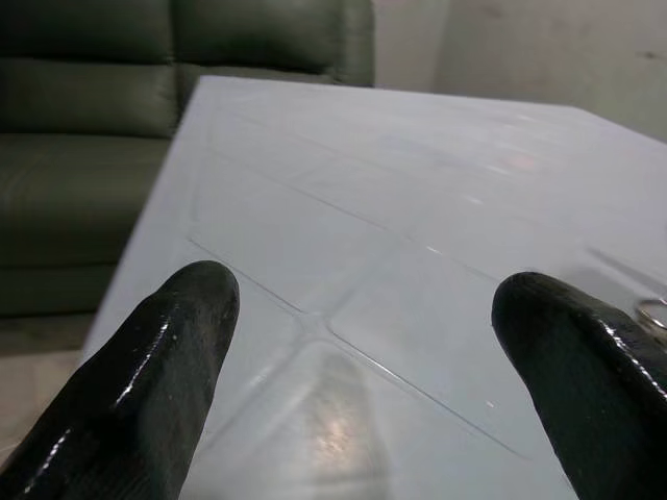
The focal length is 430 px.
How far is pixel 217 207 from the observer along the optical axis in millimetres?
302

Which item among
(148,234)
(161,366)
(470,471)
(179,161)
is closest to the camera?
(161,366)

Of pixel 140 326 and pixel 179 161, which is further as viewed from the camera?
pixel 179 161

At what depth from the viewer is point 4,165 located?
96.5cm

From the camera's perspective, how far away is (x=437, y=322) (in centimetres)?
21.5

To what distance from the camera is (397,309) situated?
22.1 centimetres

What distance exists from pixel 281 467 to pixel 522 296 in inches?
3.87

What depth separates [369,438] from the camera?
15.4 cm

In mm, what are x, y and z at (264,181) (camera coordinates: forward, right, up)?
(355, -63, 56)

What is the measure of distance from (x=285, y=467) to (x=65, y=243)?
0.983m

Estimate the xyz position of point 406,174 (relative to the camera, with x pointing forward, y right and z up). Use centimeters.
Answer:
(41.2, 6.5, 7.2)

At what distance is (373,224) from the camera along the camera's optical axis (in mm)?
305

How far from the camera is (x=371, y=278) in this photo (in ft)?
0.800

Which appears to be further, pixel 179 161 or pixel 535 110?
pixel 535 110

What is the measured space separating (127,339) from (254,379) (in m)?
0.112

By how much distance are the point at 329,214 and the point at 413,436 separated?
0.187 metres

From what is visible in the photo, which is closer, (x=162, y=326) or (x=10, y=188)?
(x=162, y=326)

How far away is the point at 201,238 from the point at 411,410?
165 millimetres

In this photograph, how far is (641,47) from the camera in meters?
0.966

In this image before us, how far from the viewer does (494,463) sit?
0.490 ft

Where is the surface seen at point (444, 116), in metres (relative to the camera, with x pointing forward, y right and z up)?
(0.682, 0.167, 0.213)

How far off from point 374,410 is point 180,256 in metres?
0.143

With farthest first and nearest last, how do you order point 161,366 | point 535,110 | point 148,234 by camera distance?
1. point 535,110
2. point 148,234
3. point 161,366
